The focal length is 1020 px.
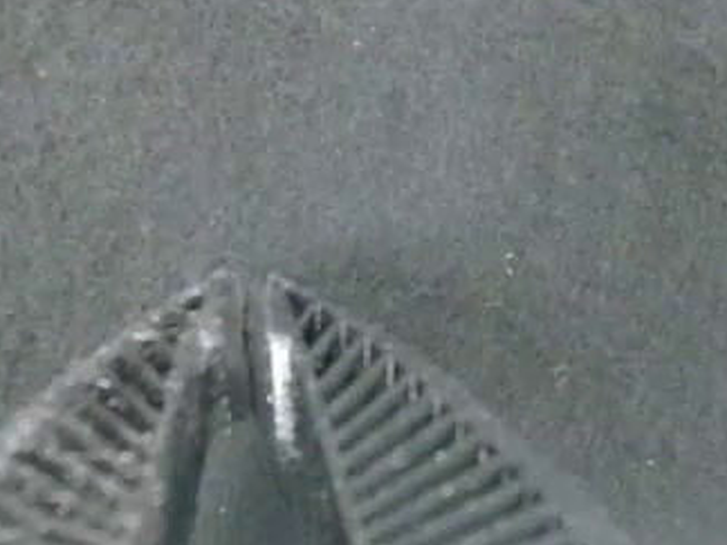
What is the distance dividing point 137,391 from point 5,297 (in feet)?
0.142

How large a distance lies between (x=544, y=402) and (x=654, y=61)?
0.068m

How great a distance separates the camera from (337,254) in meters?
0.163

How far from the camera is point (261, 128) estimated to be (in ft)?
0.522

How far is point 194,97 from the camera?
0.155 m

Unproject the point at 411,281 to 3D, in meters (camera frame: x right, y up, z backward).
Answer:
(0.008, -0.001, -0.168)

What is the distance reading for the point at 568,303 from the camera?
180 mm

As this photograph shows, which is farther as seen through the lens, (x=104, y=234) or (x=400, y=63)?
(x=400, y=63)

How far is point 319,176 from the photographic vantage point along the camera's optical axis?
0.163 meters

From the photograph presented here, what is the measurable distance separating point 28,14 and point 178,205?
3.6 centimetres

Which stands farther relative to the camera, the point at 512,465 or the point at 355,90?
the point at 355,90

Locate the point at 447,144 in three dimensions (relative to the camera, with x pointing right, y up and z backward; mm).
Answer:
(14, 22, -172)

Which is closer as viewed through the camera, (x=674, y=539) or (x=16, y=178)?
(x=16, y=178)

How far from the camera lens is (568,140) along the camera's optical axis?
7.17 inches

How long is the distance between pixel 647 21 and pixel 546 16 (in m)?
0.022

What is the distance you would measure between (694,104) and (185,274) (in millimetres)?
104

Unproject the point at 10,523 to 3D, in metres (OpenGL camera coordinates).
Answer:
(-0.031, -0.022, -0.091)

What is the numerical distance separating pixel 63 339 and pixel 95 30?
0.046 meters

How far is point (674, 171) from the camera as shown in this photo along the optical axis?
0.626 ft

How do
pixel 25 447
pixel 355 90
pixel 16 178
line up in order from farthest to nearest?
pixel 355 90
pixel 16 178
pixel 25 447

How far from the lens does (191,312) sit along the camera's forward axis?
0.123 metres

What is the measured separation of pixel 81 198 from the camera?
14.8 cm

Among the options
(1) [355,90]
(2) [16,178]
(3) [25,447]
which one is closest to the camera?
(3) [25,447]
